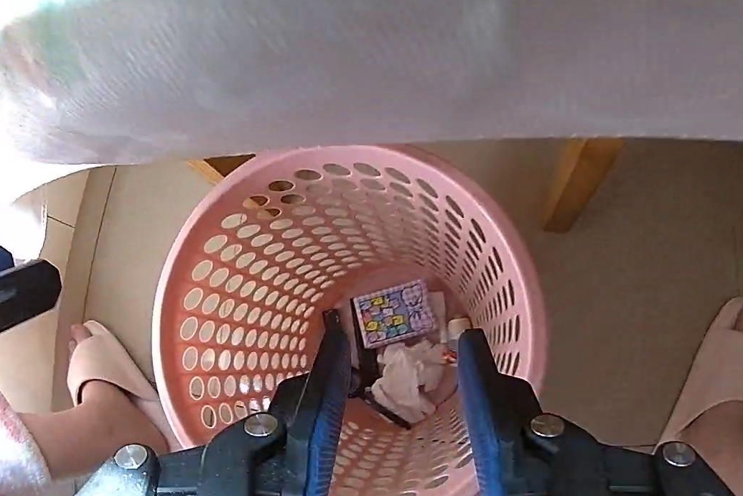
[request] To crop the dark strip seen at (379, 403) out of the photo while keeping the small printed card seen at (393, 312), which edge should you trim from: top or bottom?
[reply] bottom
[request] Moving the pink perforated basket seen at (233, 318) away from the photo's centre by pulling: which side is the puller on, right or left?
[reply] left
